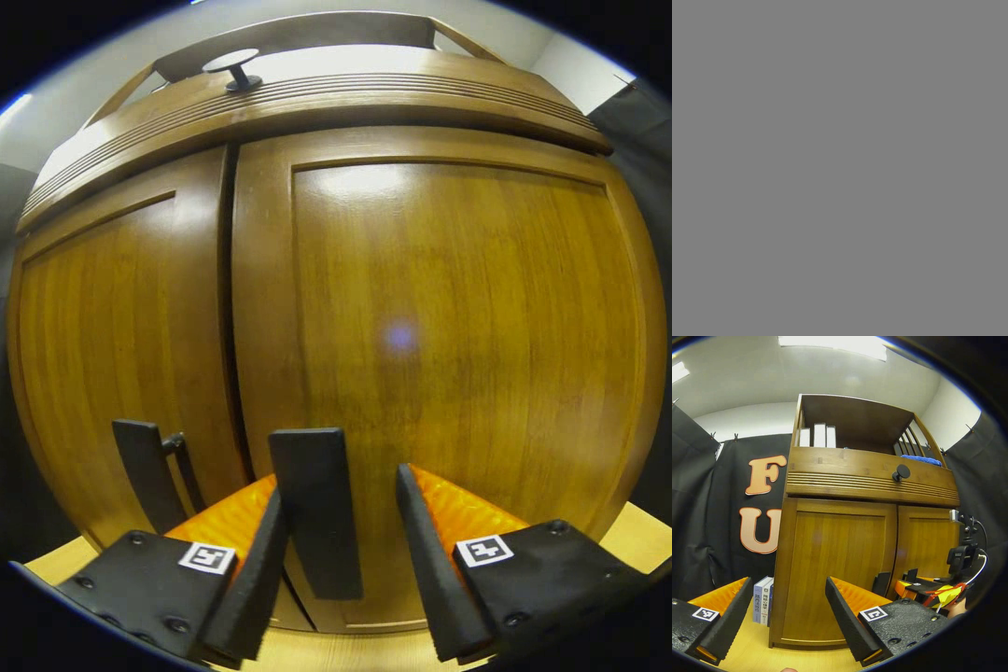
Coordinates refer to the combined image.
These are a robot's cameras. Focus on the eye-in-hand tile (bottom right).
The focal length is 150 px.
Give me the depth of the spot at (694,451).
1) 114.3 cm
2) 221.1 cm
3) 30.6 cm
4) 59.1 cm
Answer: 4
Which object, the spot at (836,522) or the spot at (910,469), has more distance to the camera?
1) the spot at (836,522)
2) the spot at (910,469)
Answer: 2
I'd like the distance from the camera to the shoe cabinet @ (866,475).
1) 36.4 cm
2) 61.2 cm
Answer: 1
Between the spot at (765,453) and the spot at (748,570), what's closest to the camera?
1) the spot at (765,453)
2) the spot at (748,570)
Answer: 2
